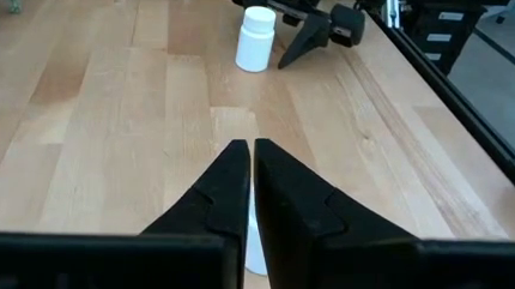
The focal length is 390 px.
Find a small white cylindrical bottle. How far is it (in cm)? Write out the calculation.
Pixel: (256, 31)
Endpoints: (249, 71), (262, 8)
Size in the image = √((262 − 249)² + (71 − 8)²) = 64 px
True size ≈ 7.5 cm
Depth = focal length × true size / size in the image = 390 × 7.5 / 64 = 45.7 cm
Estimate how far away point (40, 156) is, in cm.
33.8
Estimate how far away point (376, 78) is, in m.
0.478
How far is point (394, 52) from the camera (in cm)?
53.3
